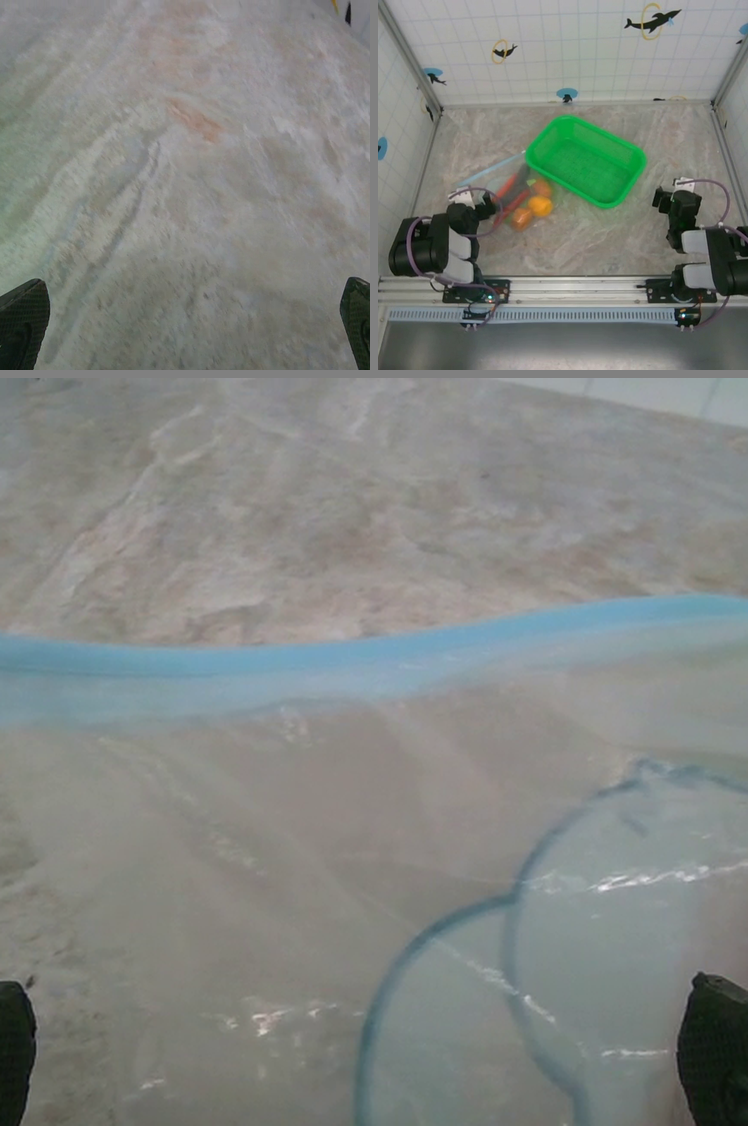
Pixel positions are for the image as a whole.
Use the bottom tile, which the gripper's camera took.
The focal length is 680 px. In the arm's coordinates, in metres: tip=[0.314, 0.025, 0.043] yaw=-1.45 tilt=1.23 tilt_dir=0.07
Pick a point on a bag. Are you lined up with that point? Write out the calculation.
Bag: pixel (281, 937)
Spot straight below the gripper: (328, 1107)
Error right in the image ~ -0.011 m
Error up in the image ~ 0.036 m
Image right, in the arm's axes = (cos(yaw), sin(yaw)) = (cos(-1.45), sin(-1.45)) = (0.121, -0.993)
Image up, in the arm's axes = (-sin(yaw), cos(yaw)) = (0.993, 0.121)
Move = error right * image right + error up * image up = -0.011 * (0.121, -0.993) + 0.036 * (0.993, 0.121) = (0.034, 0.015) m
New position = tip + move = (0.314, 0.025) + (0.034, 0.015) = (0.348, 0.040) m
Length of the move = sqrt(0.034**2 + 0.015**2) = 0.037 m
Lined up (within 0.02 m)? 0.037 >= 0.02, so no
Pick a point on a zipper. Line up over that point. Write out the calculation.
Zipper: pixel (367, 660)
Spot straight below the gripper: (328, 1107)
Error right in the image ~ 0.010 m
Error up in the image ~ 0.135 m
Image right, in the arm's axes = (cos(yaw), sin(yaw)) = (cos(-1.45), sin(-1.45)) = (0.121, -0.993)
Image up, in the arm's axes = (-sin(yaw), cos(yaw)) = (0.993, 0.121)
Move = error right * image right + error up * image up = 0.010 * (0.121, -0.993) + 0.135 * (0.993, 0.121) = (0.135, 0.006) m
New position = tip + move = (0.314, 0.025) + (0.135, 0.006) = (0.449, 0.031) m
Length of the move = sqrt(0.135**2 + 0.006**2) = 0.135 m
Lined up to begin with (within 0.02 m)? 0.135 >= 0.02, so no
